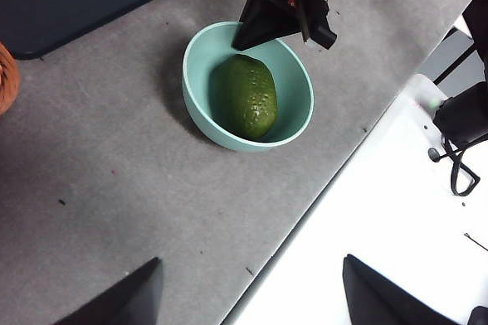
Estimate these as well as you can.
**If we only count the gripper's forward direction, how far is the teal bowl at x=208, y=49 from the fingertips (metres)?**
0.251

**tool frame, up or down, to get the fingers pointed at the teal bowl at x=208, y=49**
up

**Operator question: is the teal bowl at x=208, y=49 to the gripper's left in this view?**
yes

